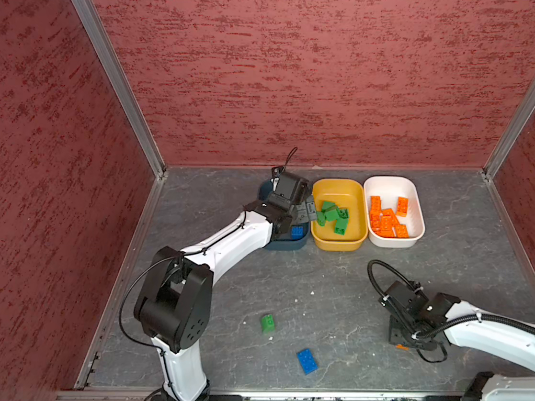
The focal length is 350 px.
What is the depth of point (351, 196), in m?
1.147
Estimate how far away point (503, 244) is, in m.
1.053
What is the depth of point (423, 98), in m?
1.041
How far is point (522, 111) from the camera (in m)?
1.048
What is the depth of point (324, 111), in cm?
108.2
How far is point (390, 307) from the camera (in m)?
0.708
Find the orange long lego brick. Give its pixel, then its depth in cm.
(400, 231), 104.6 cm
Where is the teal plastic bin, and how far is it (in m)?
(286, 237), 1.020 m
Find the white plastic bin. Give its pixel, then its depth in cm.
(390, 189), 112.5 cm
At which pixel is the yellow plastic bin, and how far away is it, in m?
(348, 194), 1.139 m
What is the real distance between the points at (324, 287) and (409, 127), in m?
0.580
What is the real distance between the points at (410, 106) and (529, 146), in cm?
38.5
